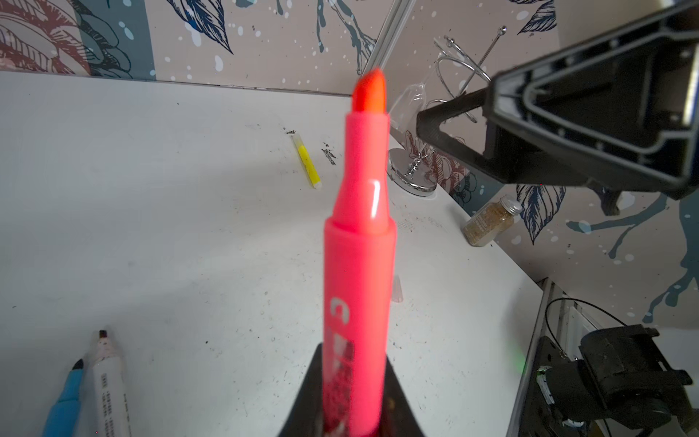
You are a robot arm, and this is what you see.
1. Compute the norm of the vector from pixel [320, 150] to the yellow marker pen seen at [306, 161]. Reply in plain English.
Around 73 mm.
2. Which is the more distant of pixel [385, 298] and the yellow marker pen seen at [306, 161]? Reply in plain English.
I'd go with the yellow marker pen seen at [306, 161].
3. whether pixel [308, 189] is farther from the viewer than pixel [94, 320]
Yes.
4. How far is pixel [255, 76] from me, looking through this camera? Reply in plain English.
Maybe 579 mm.
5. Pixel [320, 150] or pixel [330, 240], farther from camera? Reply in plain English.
That's pixel [320, 150].
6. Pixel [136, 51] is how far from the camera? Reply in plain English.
About 418 mm.
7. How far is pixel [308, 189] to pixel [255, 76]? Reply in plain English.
340 mm or so.
